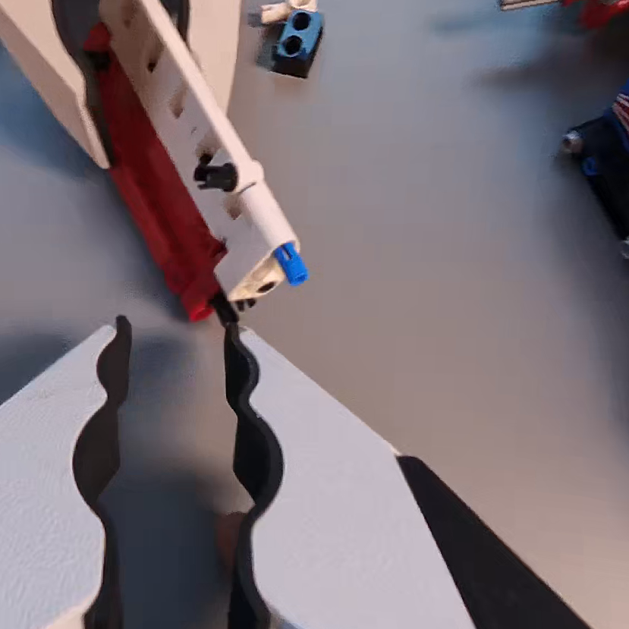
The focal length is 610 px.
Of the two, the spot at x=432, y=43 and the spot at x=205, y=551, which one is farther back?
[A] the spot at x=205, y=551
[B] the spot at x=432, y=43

B

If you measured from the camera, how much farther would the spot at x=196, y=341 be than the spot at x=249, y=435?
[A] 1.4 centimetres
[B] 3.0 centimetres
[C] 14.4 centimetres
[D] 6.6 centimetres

D

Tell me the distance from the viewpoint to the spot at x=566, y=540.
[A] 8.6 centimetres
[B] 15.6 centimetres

B

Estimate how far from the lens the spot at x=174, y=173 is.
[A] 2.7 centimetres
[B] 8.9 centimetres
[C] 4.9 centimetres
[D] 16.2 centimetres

D

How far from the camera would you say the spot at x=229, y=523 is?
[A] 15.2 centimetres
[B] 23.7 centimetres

A

